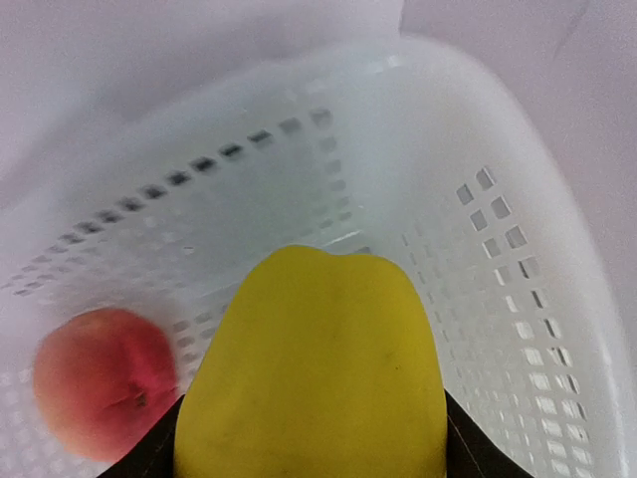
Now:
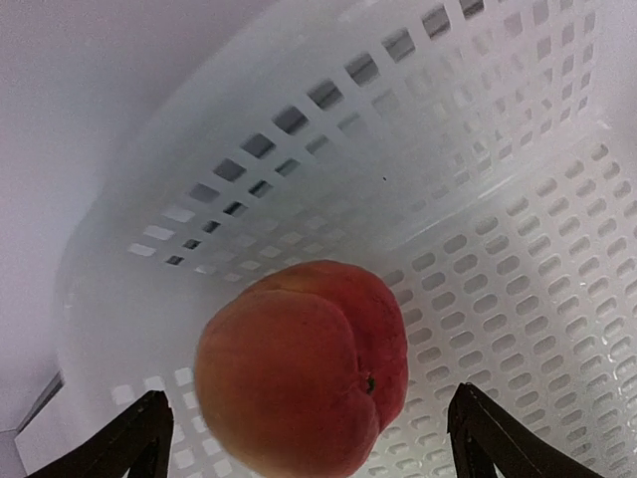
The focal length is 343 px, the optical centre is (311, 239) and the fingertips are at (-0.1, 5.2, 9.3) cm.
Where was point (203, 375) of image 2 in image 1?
[37, 378]
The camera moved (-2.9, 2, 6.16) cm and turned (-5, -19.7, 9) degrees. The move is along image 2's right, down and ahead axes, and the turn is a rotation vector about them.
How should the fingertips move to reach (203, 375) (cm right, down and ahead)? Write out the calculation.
Same point in image 1: (37, 378)
Lens distortion: too large to triangulate
Depth by eye ≈ 9.9 cm
Right of the camera ≈ -3.4 cm
Down from the camera ≈ 4.3 cm
From the fingertips = (right, down, depth) − fingertips = (-3.4, 4.3, 9.9) − (-0.1, 5.2, 9.3) = (-3.3, -0.9, 0.6) cm
Between the fingers? maybe
